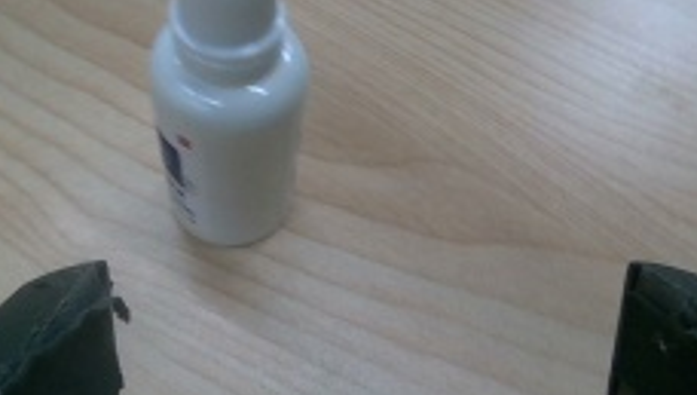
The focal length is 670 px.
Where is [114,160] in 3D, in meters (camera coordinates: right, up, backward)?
(-0.060, 0.009, -0.169)

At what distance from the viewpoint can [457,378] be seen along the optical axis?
0.494 ft

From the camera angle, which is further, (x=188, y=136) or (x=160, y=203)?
(x=160, y=203)

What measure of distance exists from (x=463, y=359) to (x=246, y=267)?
0.182 ft

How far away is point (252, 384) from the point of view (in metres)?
0.143

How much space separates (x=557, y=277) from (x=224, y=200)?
0.279ft

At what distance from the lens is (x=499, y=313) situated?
160 mm

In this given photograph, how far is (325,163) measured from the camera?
176 millimetres

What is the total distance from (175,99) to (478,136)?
0.094 meters

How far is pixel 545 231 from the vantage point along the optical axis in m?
0.174

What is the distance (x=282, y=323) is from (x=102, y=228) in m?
0.050

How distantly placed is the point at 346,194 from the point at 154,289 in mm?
54

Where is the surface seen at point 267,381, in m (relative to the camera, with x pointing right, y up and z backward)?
(-0.018, -0.041, -0.144)

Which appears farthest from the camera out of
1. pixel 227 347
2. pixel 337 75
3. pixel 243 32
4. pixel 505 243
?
pixel 337 75

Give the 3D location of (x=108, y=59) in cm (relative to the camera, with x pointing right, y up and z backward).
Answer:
(-6.7, 3.8, -18.5)

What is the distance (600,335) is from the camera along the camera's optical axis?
0.161 m

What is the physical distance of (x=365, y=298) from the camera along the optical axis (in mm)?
158

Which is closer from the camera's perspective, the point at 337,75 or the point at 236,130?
the point at 236,130

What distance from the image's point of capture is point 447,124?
0.188 meters

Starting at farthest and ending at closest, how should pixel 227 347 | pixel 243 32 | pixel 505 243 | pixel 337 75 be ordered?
pixel 337 75, pixel 505 243, pixel 227 347, pixel 243 32

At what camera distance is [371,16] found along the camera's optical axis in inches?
8.09

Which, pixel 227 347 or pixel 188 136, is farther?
pixel 227 347

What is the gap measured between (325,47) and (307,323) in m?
0.085
